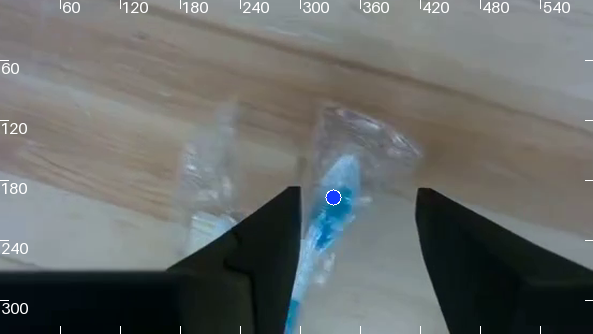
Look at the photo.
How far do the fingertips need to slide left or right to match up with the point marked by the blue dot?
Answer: left: 0.008 meters
